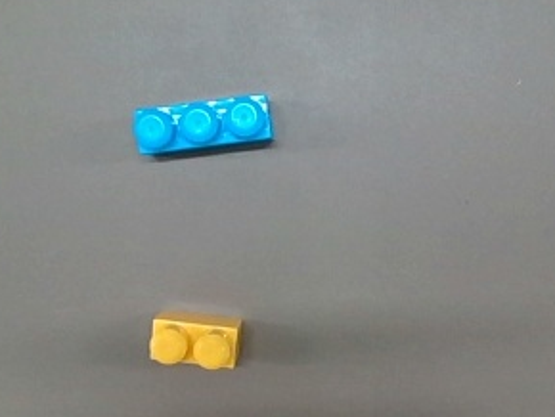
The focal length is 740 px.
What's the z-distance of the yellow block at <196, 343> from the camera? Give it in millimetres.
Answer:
About 532 millimeters.
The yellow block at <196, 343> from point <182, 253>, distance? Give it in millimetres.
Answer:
About 77 millimeters, straight-line.
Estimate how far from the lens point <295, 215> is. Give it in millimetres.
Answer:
571 millimeters, roughly.
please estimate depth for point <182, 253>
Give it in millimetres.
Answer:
It's 576 millimeters away.
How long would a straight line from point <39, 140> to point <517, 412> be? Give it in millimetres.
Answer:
That's roughly 428 millimeters.
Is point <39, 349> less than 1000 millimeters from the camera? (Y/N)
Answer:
Y
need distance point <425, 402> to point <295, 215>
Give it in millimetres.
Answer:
~181 millimeters
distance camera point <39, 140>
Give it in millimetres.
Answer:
The camera is 575 millimeters from point <39, 140>.
